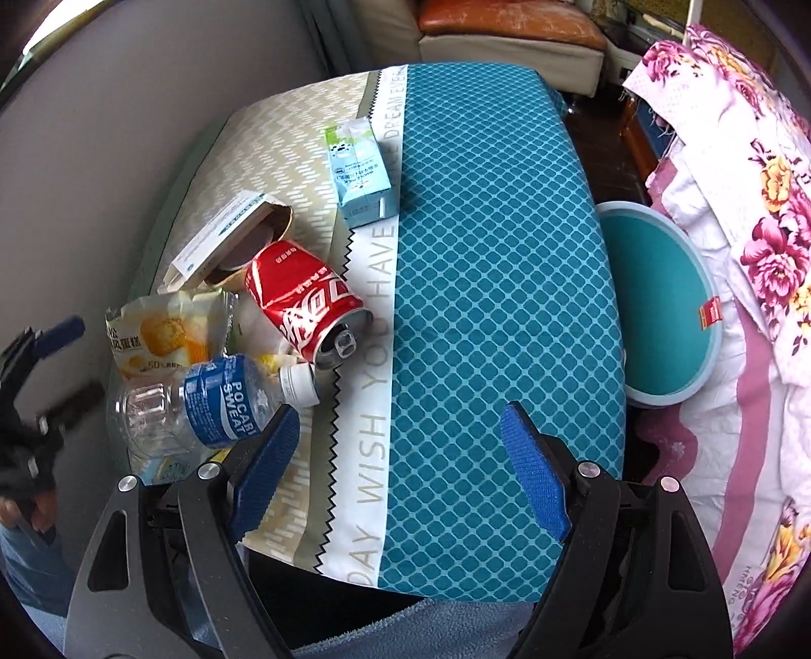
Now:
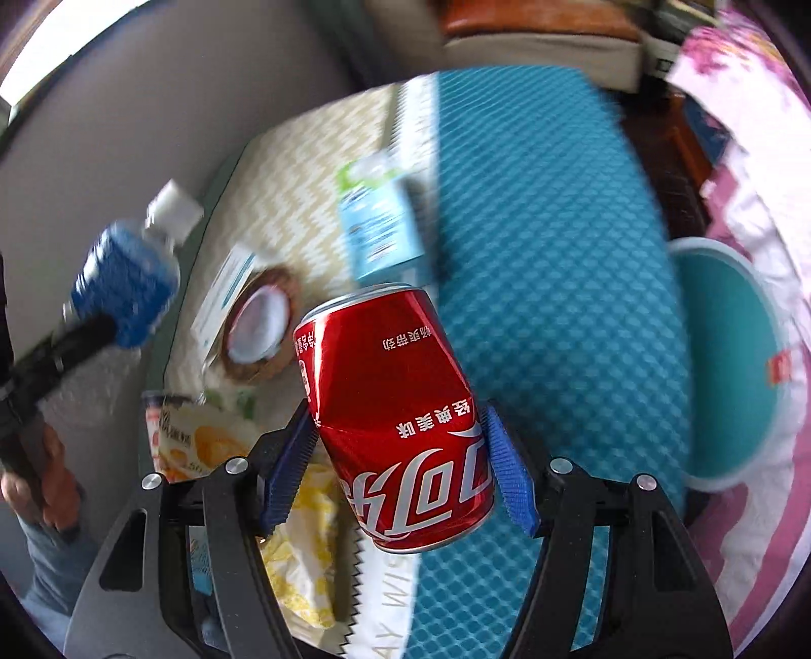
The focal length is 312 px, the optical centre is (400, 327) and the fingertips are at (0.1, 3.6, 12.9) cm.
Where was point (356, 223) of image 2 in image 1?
[342, 165]
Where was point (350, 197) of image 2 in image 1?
[337, 148]
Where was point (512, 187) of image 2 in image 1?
[466, 151]
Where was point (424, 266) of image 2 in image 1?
[391, 201]
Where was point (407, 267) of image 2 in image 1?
[380, 198]
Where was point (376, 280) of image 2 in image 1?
[356, 205]
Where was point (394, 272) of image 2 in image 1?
[371, 200]
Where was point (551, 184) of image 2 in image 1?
[500, 152]
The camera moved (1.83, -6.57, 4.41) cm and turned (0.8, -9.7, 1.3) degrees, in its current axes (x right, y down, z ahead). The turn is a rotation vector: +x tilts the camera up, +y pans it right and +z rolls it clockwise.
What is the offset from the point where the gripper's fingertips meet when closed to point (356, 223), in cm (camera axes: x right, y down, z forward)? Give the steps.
Match in image 1: (342, 165)
Lens distortion: too large to triangulate
Depth ≈ 21.5 cm
Right of the camera ≈ -3.2 cm
Down from the camera ≈ -7.5 cm
Offset = (right, down, depth) − fingertips = (-3.2, -7.5, 21.5) − (0.1, 3.6, 12.9) = (-3.3, -11.1, 8.6) cm
Between the fingers? no
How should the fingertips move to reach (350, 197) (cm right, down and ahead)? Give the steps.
Match in image 1: (337, 148)
Lens distortion: too large to triangulate
Depth ≈ 22.6 cm
Right of the camera ≈ -3.9 cm
Down from the camera ≈ -10.1 cm
Offset = (right, down, depth) − fingertips = (-3.9, -10.1, 22.6) − (0.1, 3.6, 12.9) = (-4.0, -13.7, 9.7) cm
Between the fingers? no
